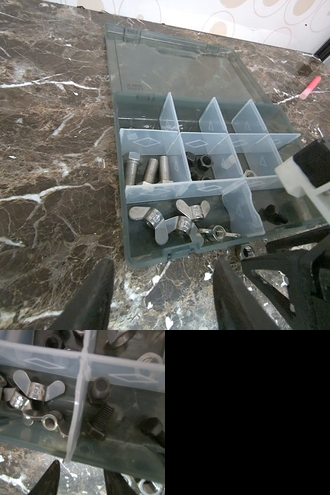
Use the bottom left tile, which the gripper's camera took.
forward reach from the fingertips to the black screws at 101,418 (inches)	0.7
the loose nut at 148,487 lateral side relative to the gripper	right
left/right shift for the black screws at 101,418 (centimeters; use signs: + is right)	2.1
